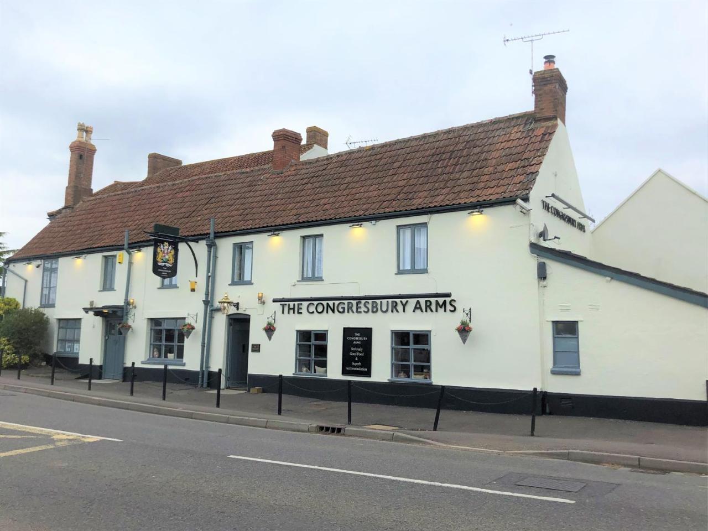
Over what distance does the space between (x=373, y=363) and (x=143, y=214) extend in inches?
512

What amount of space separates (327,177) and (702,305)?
11920mm

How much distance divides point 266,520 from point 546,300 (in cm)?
1022

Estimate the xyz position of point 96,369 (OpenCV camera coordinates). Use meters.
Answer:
(-10.05, 4.05, 23.27)

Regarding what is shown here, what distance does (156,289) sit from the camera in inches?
869

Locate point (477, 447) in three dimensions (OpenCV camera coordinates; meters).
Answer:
(2.27, 3.35, 10.98)

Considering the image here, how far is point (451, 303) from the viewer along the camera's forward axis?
620 inches

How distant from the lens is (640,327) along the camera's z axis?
13375 mm

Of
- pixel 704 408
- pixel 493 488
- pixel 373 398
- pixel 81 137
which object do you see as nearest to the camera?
pixel 493 488

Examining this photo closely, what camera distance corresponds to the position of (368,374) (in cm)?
1703

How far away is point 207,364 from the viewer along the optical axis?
2017 cm

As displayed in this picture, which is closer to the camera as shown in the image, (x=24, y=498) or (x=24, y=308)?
(x=24, y=498)

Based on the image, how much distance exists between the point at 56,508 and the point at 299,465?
3327 mm

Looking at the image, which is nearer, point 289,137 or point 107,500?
point 107,500

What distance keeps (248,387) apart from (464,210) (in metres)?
9.09

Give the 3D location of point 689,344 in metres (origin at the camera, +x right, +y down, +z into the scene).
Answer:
(7.20, 1.70, 12.80)

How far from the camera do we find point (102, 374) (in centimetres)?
2311

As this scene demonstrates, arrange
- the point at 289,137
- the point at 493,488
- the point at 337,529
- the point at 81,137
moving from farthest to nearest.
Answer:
the point at 81,137 → the point at 289,137 → the point at 493,488 → the point at 337,529

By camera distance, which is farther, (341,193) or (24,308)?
(24,308)

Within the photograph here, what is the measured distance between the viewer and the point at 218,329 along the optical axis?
20.1m

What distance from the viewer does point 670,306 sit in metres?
13.1

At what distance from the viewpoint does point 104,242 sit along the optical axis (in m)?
24.1

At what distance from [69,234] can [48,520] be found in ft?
75.3
